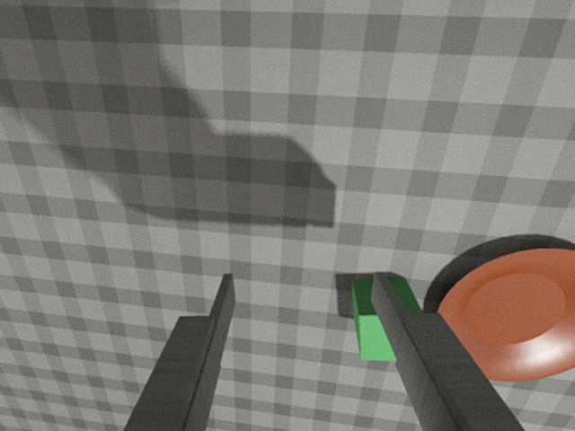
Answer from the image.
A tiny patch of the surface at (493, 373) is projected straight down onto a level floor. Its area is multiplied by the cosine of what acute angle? 23°
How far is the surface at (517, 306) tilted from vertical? 90°
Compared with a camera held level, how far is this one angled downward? 67°
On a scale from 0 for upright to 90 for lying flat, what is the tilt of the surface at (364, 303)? 0°
